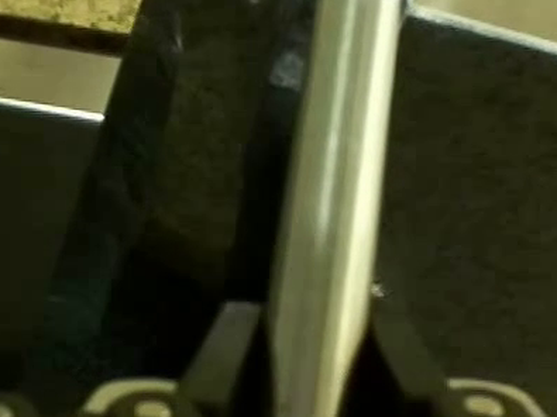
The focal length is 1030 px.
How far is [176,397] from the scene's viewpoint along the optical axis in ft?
0.40

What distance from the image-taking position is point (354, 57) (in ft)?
0.59

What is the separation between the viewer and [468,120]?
0.23m

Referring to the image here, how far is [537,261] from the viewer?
230 mm

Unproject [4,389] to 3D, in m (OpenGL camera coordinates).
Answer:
(-0.064, -0.042, -0.233)

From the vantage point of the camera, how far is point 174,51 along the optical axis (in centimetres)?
21.6

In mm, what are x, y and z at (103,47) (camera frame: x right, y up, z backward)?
(-57, 53, -337)

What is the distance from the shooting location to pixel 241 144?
21.3cm

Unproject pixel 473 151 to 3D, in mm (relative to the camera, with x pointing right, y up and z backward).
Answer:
(40, 12, -227)

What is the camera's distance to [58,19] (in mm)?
331

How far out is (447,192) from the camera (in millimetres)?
227

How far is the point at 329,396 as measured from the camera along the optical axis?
150 millimetres
